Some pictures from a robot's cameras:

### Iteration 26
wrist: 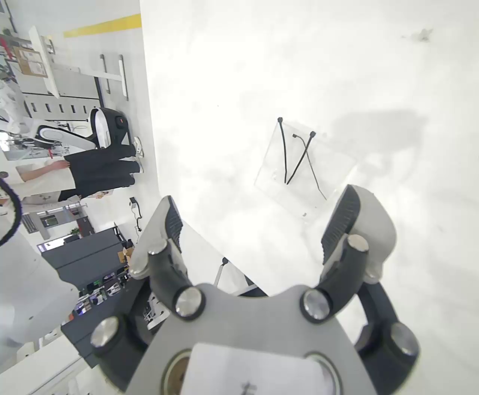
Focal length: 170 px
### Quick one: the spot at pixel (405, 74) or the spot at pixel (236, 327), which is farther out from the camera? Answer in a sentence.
Given the spot at pixel (236, 327) and the spot at pixel (405, 74), the farther one from the lens is the spot at pixel (405, 74).

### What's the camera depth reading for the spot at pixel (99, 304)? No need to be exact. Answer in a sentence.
Along the camera's viewing axis, the spot at pixel (99, 304) is 3.78 m out.

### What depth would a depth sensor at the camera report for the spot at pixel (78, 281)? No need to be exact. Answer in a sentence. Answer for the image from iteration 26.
The camera depth at the spot at pixel (78, 281) is 3.58 m.

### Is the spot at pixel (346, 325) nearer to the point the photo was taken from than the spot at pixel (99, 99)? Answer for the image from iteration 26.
Yes.


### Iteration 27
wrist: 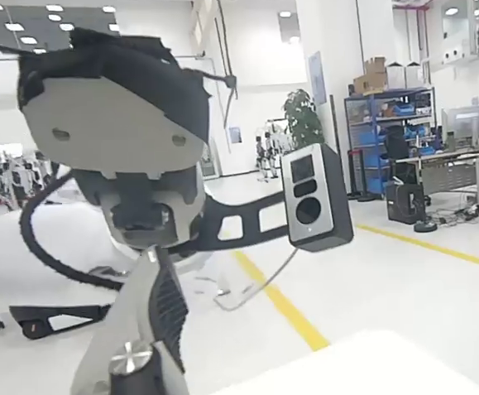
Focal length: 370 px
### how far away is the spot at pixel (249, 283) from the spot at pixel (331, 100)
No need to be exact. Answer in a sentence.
The Euclidean distance from the spot at pixel (331, 100) to the spot at pixel (249, 283) measures 3.39 m.

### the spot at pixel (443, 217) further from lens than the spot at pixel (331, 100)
No.

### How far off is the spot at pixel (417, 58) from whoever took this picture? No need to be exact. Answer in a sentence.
The z-distance from the camera to the spot at pixel (417, 58) is 5.93 m.

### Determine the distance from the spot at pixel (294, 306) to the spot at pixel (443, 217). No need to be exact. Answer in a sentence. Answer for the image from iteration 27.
As the crow flies, the spot at pixel (294, 306) to the spot at pixel (443, 217) is 2.17 m.


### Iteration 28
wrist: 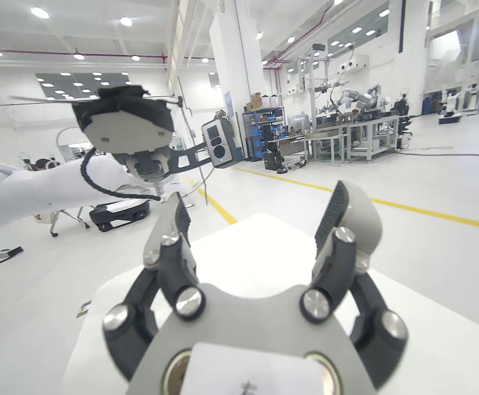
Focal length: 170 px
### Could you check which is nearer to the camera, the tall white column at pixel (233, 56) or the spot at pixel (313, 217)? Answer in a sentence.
Of the tall white column at pixel (233, 56) and the spot at pixel (313, 217), the shallower in depth is the spot at pixel (313, 217).

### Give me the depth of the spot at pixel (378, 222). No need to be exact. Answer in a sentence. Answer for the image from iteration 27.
The distance between the lens and the spot at pixel (378, 222) is 4.15 m.

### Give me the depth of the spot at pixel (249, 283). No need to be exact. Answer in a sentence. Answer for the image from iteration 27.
The estimated depth of the spot at pixel (249, 283) from the camera is 3.10 m.

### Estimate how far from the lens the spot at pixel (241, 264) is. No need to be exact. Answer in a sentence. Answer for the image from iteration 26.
From the lens, the spot at pixel (241, 264) is about 0.35 m away.

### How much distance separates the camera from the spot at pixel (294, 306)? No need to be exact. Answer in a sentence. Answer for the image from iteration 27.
The camera depth at the spot at pixel (294, 306) is 2.49 m.

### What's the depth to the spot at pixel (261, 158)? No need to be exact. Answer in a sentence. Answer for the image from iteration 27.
Seen from the camera, the spot at pixel (261, 158) lies at a depth of 6.90 m.

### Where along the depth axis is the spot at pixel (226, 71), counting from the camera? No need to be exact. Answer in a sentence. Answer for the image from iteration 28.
From where the picture was taken, the spot at pixel (226, 71) is about 4.92 m away.

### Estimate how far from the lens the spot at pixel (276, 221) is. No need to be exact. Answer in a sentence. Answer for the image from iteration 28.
The camera is separated from the spot at pixel (276, 221) by 0.69 m.

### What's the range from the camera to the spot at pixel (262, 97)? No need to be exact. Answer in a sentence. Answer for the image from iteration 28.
The distance between the lens and the spot at pixel (262, 97) is 5.16 m.

